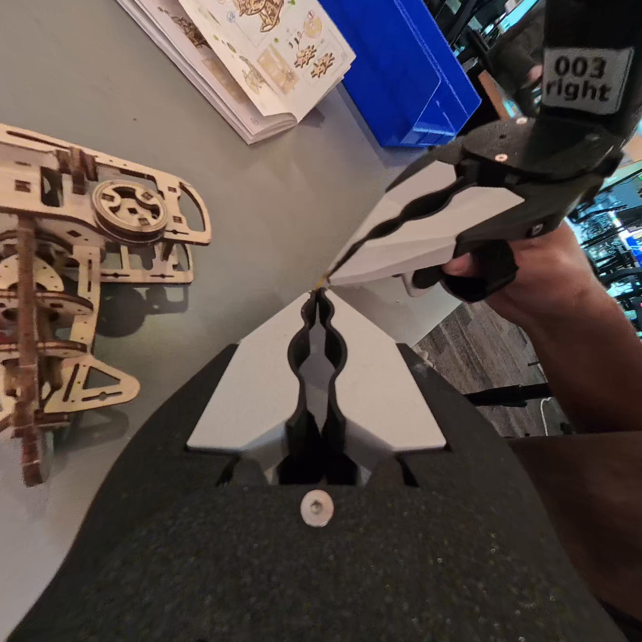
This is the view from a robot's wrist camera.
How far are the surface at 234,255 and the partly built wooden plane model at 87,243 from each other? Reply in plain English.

Close to 3.4 in.

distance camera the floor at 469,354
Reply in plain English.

Around 67.5 in.

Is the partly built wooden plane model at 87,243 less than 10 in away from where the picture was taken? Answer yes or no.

Yes.

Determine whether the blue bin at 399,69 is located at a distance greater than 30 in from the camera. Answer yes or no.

No.

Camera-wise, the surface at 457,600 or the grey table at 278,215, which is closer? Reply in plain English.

The surface at 457,600 is closer.

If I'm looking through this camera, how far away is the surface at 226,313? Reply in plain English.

Depth: 6.9 in.

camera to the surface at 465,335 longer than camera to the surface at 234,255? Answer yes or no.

Yes.

